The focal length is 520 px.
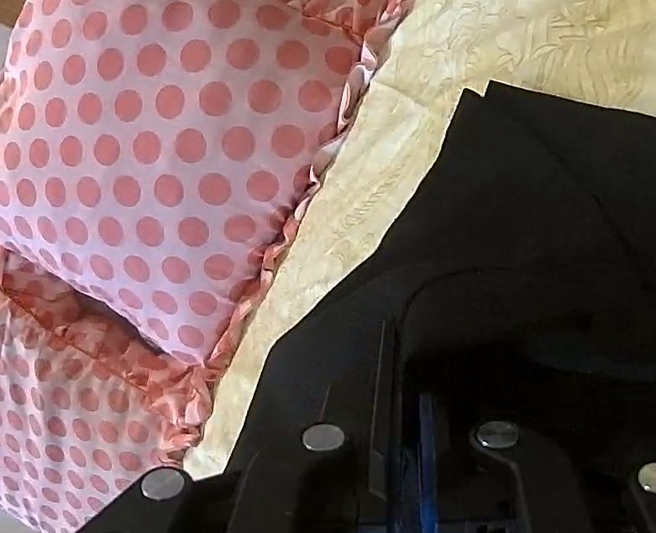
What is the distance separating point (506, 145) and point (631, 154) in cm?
5.3

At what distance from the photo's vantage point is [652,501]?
60 mm

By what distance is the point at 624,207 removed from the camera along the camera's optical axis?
4.71 inches

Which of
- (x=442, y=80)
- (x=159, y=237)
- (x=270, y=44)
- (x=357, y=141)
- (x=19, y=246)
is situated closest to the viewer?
(x=442, y=80)

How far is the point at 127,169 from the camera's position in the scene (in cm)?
43.3

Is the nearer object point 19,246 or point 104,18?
point 104,18

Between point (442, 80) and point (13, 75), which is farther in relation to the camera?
point (13, 75)

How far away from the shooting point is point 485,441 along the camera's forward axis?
0.079 metres

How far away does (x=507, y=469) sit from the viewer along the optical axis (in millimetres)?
74

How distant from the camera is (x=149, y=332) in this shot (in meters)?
0.537

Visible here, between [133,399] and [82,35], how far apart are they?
0.397 metres

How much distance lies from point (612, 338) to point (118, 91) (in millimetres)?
435

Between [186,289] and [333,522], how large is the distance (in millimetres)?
429

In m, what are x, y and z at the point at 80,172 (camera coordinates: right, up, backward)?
(-0.235, 0.080, -0.440)

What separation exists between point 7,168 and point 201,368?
291 mm

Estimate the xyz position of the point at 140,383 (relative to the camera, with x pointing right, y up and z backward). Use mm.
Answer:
(-224, -141, -578)

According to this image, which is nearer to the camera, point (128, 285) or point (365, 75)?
point (365, 75)

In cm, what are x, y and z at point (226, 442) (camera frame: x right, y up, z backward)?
(-8.7, -14.7, -40.9)

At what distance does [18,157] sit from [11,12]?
0.216 metres

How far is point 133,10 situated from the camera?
1.307 ft

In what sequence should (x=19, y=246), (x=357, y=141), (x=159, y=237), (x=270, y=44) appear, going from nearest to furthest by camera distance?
(x=357, y=141) < (x=270, y=44) < (x=159, y=237) < (x=19, y=246)

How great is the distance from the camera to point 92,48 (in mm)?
409

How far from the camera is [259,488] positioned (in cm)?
7.3
